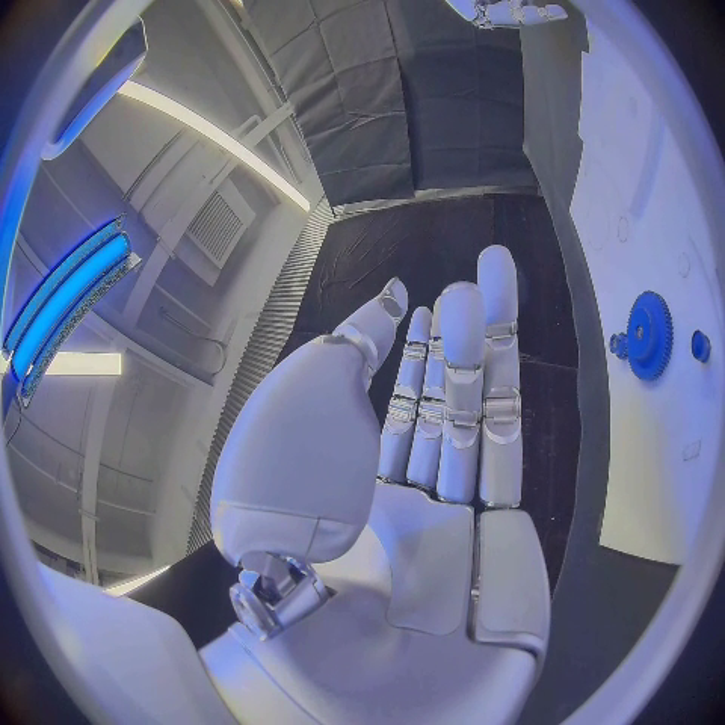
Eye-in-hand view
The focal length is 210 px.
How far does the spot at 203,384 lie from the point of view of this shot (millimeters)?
1254 mm
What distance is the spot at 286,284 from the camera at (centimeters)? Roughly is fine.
135 cm
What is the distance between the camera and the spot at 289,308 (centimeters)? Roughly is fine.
123 cm
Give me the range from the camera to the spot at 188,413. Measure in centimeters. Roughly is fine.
115 cm
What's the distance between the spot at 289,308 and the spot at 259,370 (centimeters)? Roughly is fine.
36 cm
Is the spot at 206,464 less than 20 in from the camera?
no
